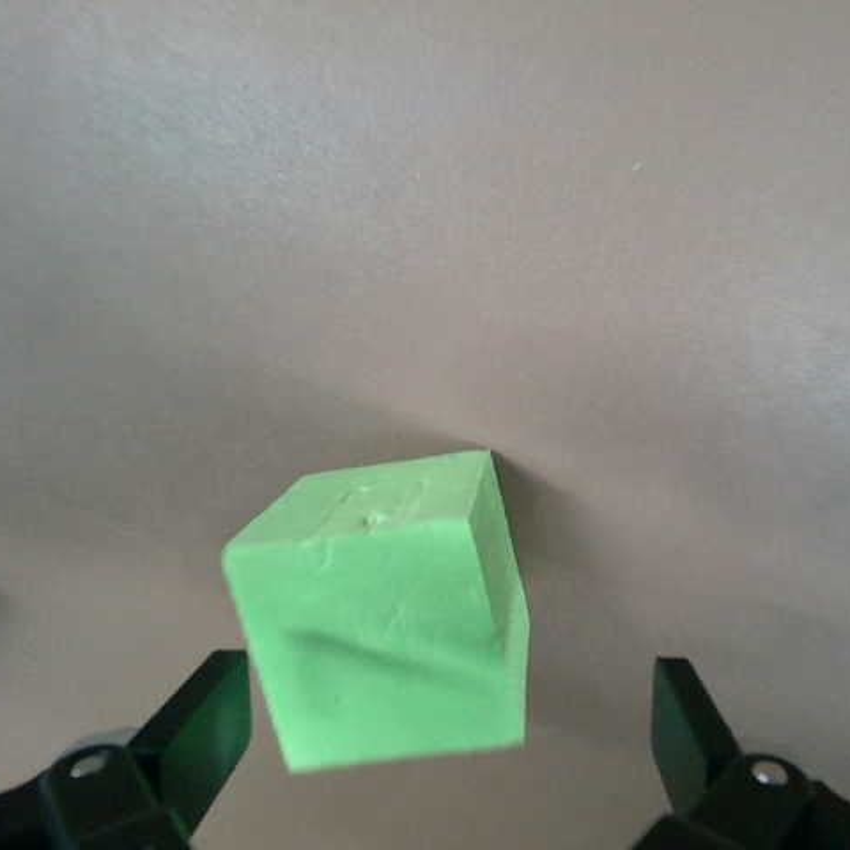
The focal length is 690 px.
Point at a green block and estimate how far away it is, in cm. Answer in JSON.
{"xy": [374, 583], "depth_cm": 15.7}
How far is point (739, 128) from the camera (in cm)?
18.5
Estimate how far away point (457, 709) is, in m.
0.16
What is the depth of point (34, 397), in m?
0.21
